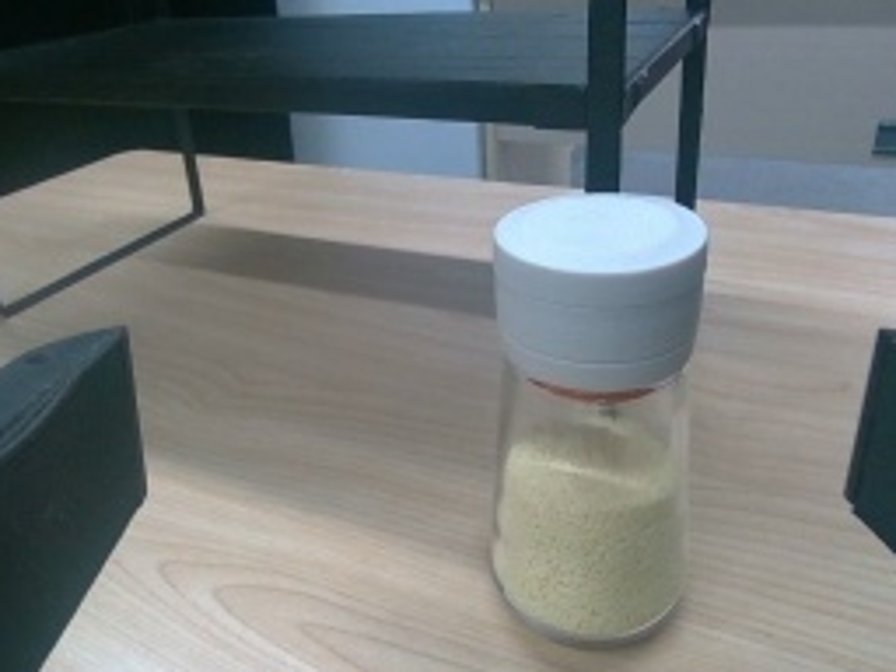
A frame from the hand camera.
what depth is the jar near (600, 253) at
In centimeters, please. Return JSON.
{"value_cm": 20.9}
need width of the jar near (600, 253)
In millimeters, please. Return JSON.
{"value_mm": 58}
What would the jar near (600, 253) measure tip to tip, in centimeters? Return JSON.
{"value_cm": 15.1}
